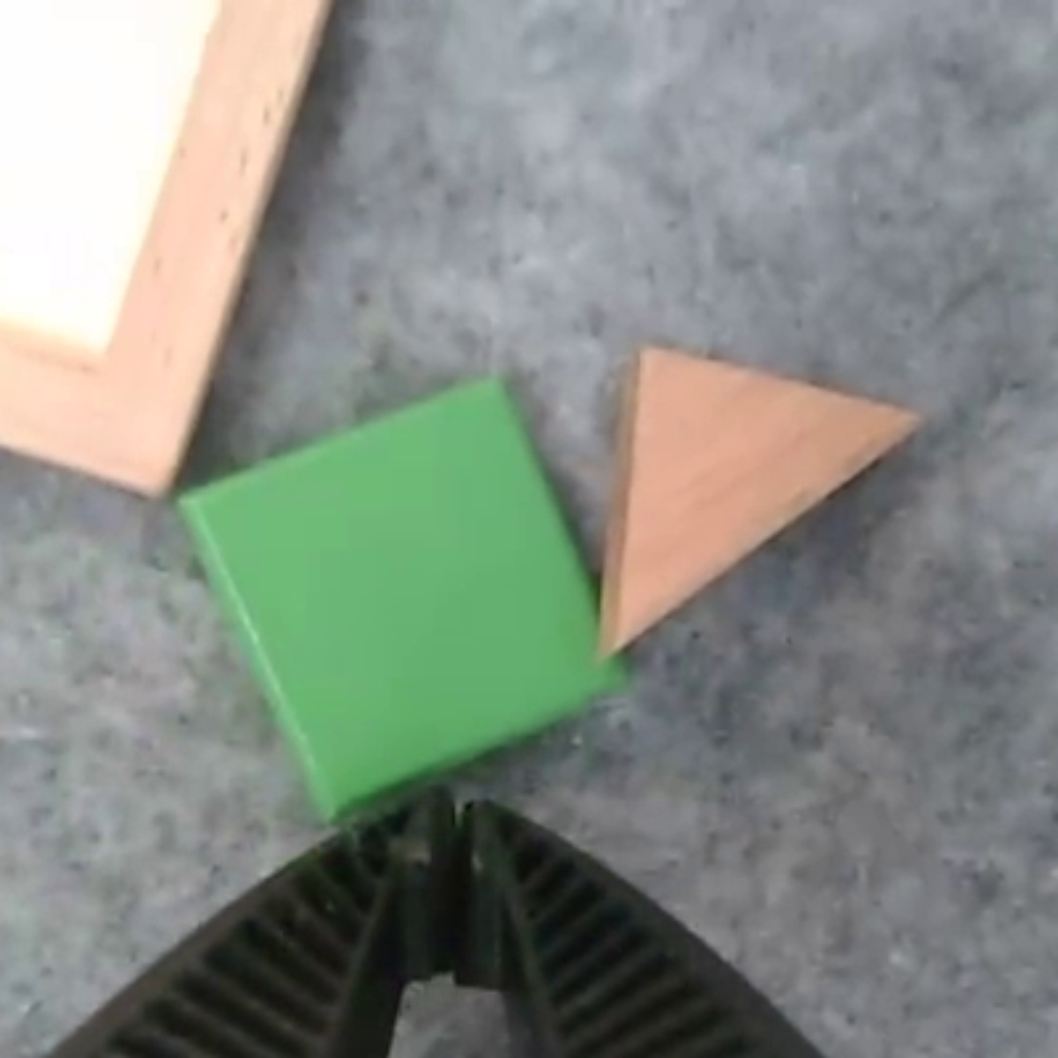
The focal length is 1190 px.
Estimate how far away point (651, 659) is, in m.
0.135
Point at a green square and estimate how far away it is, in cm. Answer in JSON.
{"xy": [395, 569], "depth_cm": 12.0}
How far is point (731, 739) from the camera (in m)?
0.137
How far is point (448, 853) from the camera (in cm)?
12.1
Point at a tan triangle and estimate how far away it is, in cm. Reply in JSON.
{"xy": [731, 448], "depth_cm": 12.8}
